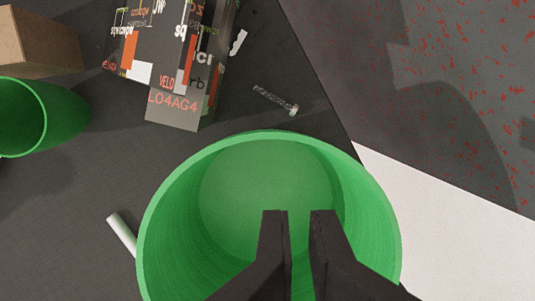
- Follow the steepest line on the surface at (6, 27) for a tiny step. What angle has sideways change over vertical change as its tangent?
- About 90°
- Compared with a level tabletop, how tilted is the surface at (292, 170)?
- About 0°
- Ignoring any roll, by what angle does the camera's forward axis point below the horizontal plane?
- About 81°
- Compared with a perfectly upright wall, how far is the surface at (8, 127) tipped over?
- About 4°
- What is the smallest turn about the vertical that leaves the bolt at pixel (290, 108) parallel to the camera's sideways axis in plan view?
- About 30°
